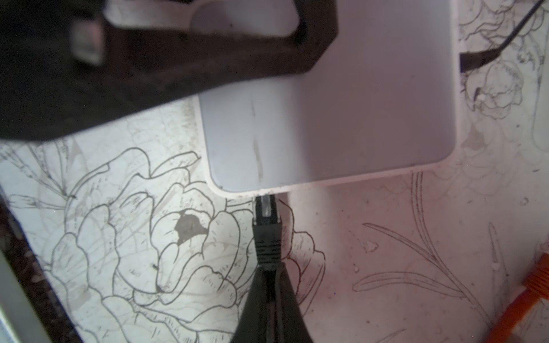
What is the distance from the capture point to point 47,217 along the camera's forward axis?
0.09 meters

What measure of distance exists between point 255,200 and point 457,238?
0.11 m

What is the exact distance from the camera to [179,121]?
0.09 meters

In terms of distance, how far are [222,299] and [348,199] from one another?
8.1cm

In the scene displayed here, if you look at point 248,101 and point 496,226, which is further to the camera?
point 496,226

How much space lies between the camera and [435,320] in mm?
109

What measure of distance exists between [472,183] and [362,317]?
9.0cm

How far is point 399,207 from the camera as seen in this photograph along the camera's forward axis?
0.10 m

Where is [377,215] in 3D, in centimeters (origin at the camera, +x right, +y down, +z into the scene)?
(5.7, 2.4, 10.2)

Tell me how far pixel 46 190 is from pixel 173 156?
0.06 metres

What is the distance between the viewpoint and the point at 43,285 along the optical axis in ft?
0.31

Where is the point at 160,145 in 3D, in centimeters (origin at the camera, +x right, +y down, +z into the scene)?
(-5.2, -0.9, 9.2)

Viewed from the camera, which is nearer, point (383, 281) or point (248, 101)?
point (248, 101)

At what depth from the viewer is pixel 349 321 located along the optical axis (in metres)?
0.11

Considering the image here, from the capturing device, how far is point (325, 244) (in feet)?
0.33

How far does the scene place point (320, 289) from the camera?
0.10 meters

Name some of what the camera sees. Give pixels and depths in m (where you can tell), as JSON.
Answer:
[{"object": "orange patch cable", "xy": [532, 285]}, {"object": "flat white plastic switch", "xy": [342, 119], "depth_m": 0.076}, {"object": "black Ethernet plug", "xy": [266, 226], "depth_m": 0.086}, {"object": "floral-printed tabletop", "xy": [386, 252], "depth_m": 0.104}]
